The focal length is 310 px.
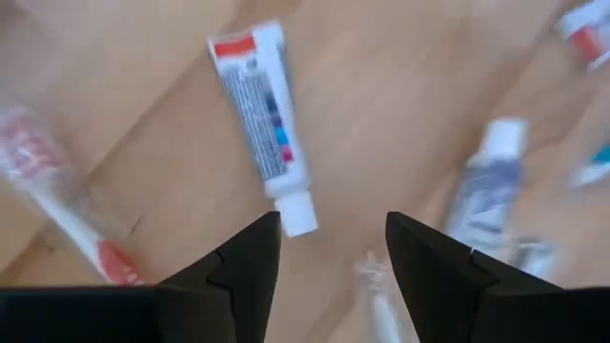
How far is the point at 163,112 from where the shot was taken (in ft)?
0.48

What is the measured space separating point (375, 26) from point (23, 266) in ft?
0.67

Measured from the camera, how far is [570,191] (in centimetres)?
17.9

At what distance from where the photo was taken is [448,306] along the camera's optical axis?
0.224 feet

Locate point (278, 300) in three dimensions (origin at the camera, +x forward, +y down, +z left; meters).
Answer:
(0.151, 0.062, 0.014)

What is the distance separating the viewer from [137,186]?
0.471 feet

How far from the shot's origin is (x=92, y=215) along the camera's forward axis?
5.52 inches

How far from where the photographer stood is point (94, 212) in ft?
0.46

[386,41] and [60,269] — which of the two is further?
[386,41]

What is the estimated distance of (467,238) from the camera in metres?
0.15

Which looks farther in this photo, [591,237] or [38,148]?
[591,237]

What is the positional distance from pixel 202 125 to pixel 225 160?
2.0 cm

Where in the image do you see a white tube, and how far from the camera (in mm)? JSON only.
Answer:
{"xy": [262, 119], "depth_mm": 139}

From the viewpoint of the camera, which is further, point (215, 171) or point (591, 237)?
point (591, 237)

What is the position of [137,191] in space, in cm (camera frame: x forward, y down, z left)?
(14.3, 0.8, 7.9)

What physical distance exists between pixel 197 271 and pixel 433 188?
136 mm

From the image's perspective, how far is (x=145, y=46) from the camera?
0.15 meters

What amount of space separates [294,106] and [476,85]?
0.340 ft
